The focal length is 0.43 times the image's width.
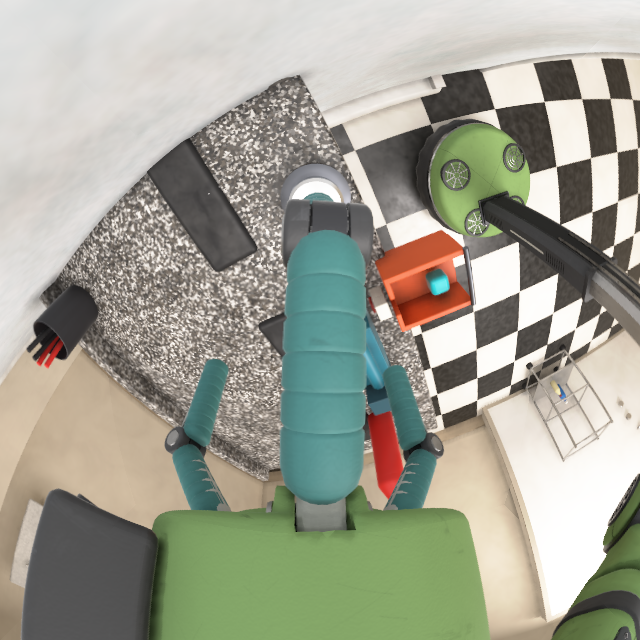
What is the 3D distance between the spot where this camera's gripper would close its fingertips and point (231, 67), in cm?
22.5

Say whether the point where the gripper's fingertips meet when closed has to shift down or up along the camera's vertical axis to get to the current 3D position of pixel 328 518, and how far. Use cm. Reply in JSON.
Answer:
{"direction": "down", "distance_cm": 2.7}

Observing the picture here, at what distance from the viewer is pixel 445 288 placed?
0.418 meters

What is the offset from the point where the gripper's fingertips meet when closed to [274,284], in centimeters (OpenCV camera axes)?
(-7.1, -6.4, 32.1)

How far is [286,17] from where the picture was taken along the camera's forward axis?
99 mm

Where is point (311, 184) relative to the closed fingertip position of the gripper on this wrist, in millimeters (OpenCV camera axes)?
(-5, -163, 162)

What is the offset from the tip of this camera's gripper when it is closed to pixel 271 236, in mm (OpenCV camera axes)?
(-69, -132, 269)

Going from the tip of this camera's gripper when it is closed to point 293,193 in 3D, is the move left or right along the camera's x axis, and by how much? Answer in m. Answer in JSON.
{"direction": "left", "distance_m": 0.026}

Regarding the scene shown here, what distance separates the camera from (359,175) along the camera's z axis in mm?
1127

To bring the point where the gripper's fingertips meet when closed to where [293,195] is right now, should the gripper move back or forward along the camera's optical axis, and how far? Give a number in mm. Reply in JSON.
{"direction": "forward", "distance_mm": 170}

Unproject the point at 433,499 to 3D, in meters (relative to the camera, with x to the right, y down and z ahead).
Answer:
(1.119, 1.769, 2.124)

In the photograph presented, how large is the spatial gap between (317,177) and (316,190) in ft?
0.055

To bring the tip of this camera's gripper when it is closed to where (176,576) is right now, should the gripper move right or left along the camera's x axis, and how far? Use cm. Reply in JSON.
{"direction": "left", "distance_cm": 1.7}

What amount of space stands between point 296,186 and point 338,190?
50 mm

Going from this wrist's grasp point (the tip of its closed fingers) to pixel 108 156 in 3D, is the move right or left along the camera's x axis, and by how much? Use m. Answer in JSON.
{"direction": "left", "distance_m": 0.185}

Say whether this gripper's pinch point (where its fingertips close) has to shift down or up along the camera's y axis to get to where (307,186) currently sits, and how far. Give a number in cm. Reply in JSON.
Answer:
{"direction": "up", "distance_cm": 16.1}

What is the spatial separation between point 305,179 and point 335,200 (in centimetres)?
4.4

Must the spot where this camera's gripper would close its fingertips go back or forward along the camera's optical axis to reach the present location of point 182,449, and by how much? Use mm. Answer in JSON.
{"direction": "back", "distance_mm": 34}

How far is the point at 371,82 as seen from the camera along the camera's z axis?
541 mm

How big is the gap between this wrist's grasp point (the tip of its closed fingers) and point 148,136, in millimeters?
256
